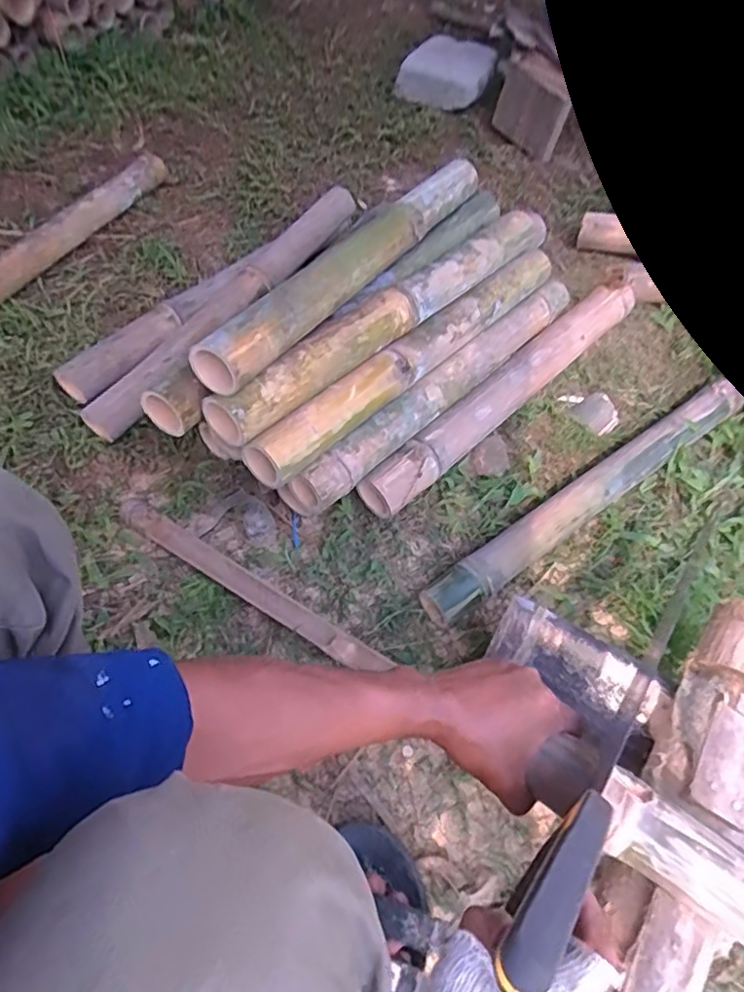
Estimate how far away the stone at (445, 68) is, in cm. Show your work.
Edges: (402, 62), (488, 83)
True size: about 22.6 cm
Size in pixels = sqrt((488 - 402)^2 + (83 - 62)^2) = 89 px
Focal length: about 610 px
Depth = focal length * true size / size in pixels = 610 * 22.6 / 89 = 154.9 cm
